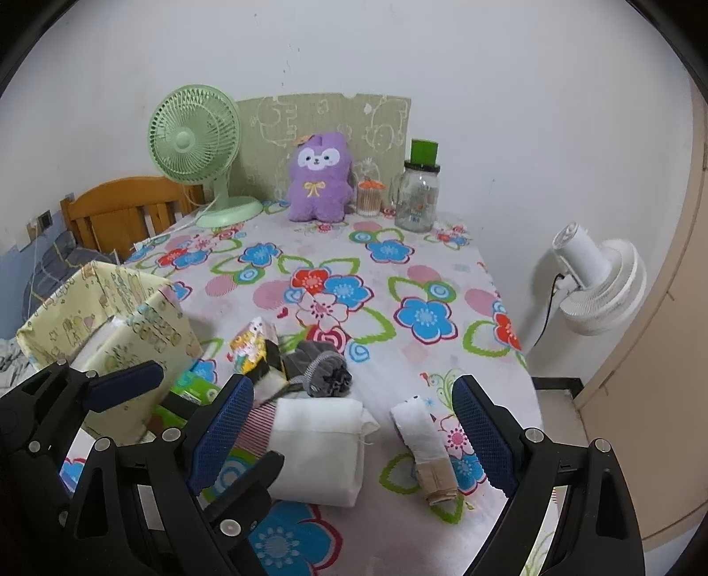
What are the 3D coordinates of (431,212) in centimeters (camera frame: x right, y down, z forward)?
(15.8, -18.1, 50.3)

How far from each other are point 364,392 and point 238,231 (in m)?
0.427

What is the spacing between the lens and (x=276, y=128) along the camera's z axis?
1.797 feet

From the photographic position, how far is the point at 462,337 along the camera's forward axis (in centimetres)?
30.0

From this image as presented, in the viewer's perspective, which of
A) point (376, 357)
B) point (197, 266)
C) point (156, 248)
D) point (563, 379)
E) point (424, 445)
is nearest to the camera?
point (424, 445)

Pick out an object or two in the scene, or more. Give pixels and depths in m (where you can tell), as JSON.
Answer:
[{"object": "green desk fan", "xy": [195, 133], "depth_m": 0.365}, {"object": "yellow cartoon pouch", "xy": [250, 346], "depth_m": 0.234}, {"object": "purple plush", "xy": [321, 177], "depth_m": 0.506}, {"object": "folded white cloth", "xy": [319, 448], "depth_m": 0.172}, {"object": "white fan", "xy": [598, 284]}, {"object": "small swab pot", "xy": [370, 195], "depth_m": 0.552}]

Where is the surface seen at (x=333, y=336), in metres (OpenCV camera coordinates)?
(-0.020, 0.036, 0.296)

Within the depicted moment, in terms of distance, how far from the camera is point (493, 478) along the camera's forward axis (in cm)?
6.5

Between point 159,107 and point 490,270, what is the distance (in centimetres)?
90.3

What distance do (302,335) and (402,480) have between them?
181mm

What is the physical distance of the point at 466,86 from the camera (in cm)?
42.5

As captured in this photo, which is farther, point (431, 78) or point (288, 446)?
point (431, 78)

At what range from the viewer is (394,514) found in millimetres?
153

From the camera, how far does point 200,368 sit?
248mm

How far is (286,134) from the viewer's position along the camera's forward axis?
0.557 metres

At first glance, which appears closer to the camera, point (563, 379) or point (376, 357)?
point (376, 357)

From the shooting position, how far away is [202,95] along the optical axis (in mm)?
328

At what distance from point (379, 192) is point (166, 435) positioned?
0.580m
